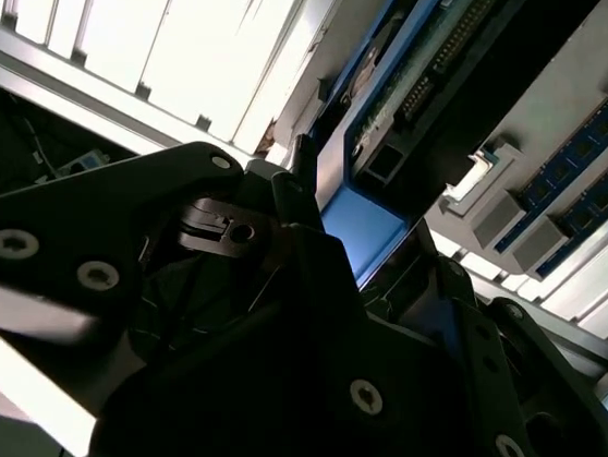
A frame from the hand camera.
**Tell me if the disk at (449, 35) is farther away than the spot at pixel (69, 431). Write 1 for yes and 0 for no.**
1

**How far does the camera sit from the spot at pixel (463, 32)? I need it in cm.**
About 10.1 cm from the camera.

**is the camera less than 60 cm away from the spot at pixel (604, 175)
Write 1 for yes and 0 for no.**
1

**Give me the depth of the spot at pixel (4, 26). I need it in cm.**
It's 24.3 cm away.

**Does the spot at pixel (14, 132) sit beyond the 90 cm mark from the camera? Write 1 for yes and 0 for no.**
1

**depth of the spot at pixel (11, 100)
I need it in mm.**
Approximately 1110 mm.

